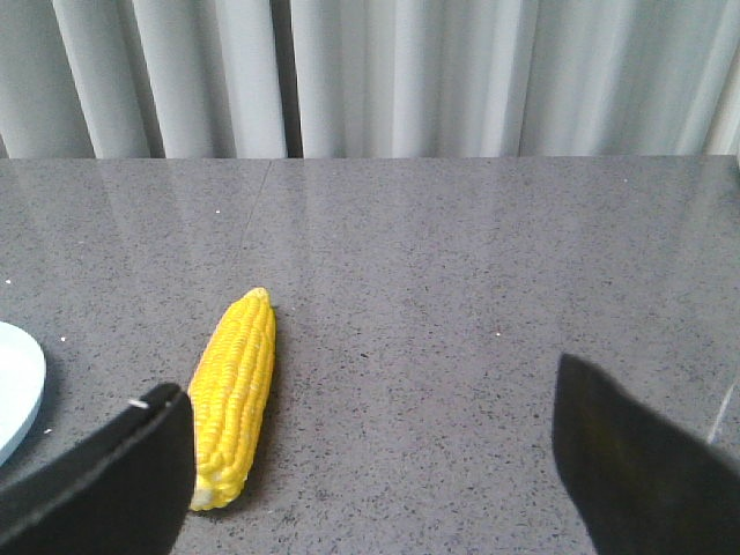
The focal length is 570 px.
how much do we shift the wrist sideways to center the fingers on the corn
In centimetres, please. Format: JSON Use signs: + is right.
Answer:
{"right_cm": -8.2}
How far in the gripper's pointing direction does the plate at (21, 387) lie beyond the fingertips? In centimetres, please. Format: JSON
Answer:
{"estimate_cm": 23.4}
Determine the axial distance between the fingertips and the corn. In centimetres, please. Format: JSON
Answer:
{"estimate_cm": 18.8}
Which way should the end effector shift to line up with the plate, left or right? Format: JSON
Answer:
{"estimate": "left"}
